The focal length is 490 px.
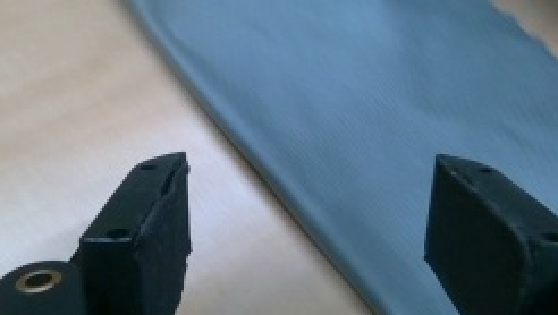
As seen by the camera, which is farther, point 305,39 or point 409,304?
point 305,39

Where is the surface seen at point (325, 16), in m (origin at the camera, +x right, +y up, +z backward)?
(0.016, 0.050, -0.177)

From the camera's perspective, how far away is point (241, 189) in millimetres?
137

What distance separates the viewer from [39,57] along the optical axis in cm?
15.0

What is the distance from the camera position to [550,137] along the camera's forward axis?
0.525 ft

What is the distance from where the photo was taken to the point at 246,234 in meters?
0.13

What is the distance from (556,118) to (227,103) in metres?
0.11

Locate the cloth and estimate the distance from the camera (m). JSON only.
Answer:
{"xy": [413, 62], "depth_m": 0.171}

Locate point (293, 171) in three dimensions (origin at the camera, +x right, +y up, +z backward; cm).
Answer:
(0.4, -0.4, -14.0)

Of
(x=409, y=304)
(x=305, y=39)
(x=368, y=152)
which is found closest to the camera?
(x=409, y=304)

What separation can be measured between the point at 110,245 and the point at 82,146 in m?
0.08

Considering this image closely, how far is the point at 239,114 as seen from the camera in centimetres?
14.9

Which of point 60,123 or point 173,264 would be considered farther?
point 60,123

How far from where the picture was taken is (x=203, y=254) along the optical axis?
12.5cm

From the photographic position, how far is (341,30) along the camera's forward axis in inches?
6.87

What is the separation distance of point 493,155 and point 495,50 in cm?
4.8

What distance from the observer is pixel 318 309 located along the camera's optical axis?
4.81 inches
